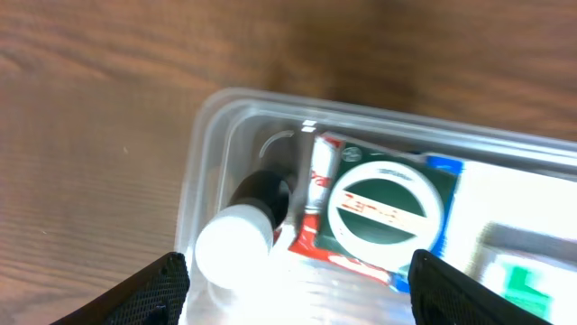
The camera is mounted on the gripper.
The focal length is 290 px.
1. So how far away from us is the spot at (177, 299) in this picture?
8.9 cm, roughly.
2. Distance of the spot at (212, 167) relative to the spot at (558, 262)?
23.8 cm
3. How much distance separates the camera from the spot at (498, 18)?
It's about 21.0 cm away.
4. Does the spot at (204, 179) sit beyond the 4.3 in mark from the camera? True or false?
true
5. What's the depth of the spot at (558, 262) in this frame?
Roughly 17.6 cm.
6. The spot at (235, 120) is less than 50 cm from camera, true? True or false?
true
